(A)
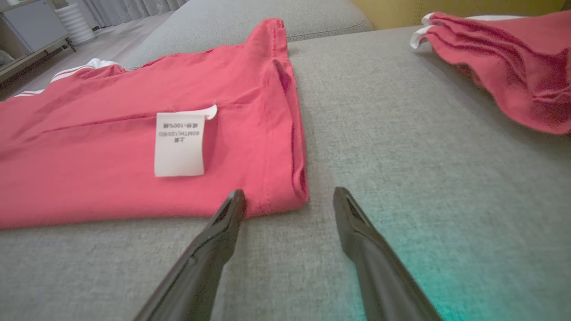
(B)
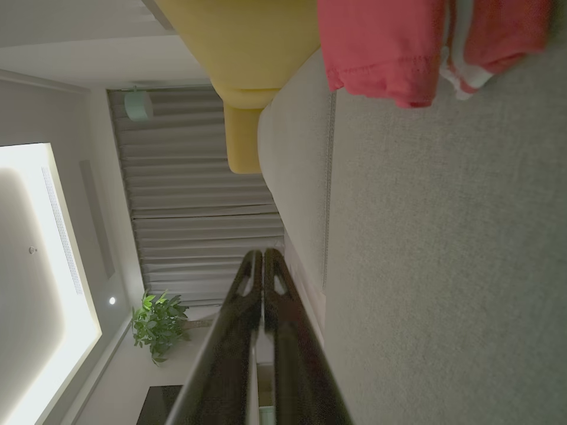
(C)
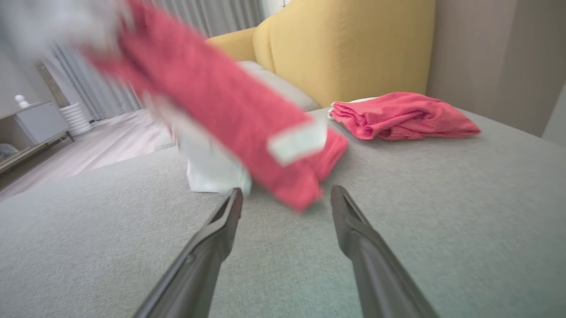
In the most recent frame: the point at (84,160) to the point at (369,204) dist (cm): 235
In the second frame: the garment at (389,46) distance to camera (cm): 15
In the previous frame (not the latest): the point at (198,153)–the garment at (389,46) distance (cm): 373
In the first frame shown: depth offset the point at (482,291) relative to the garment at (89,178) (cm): -5
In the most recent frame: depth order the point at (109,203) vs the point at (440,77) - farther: point at (440,77)
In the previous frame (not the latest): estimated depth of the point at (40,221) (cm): 262
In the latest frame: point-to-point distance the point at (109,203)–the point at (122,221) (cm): 7
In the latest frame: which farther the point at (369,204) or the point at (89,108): point at (89,108)
